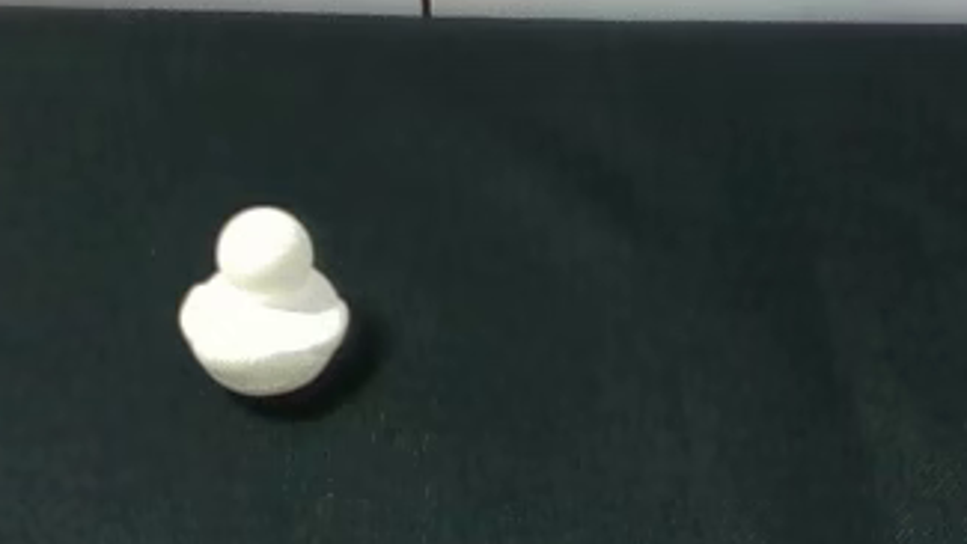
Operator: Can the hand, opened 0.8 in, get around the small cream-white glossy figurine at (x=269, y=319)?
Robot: nope
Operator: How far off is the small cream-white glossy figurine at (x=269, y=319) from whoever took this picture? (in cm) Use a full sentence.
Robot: Seen from the camera, the small cream-white glossy figurine at (x=269, y=319) lies at a depth of 50.9 cm.
